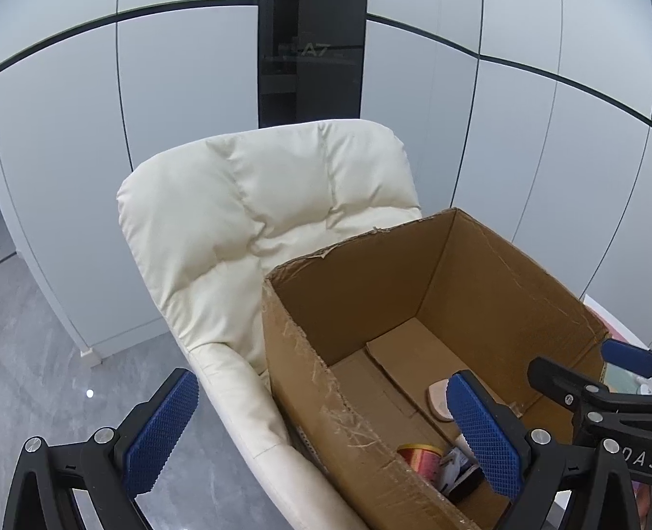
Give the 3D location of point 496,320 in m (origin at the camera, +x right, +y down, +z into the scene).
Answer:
(0.243, 0.075, 0.366)

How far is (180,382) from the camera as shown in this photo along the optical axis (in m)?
0.09

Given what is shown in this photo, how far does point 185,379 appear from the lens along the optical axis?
0.306 feet

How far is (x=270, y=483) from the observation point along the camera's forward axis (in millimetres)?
194

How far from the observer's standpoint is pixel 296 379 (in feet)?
0.71

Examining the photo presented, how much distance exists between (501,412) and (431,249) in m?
0.34

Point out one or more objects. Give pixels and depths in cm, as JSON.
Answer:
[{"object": "box", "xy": [493, 289], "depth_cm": 36.1}]

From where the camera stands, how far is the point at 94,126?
502mm

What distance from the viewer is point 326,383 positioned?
17.0 cm

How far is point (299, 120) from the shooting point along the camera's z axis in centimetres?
84.1

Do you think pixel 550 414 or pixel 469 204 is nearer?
pixel 550 414

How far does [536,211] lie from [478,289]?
1.13 meters

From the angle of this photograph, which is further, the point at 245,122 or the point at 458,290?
the point at 245,122

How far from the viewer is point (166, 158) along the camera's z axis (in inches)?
12.73

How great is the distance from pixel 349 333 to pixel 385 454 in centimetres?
25.1

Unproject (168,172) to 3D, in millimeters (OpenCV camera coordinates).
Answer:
(-193, -118, 318)

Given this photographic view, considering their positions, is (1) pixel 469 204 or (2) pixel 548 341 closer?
(2) pixel 548 341

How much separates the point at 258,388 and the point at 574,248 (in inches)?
55.89
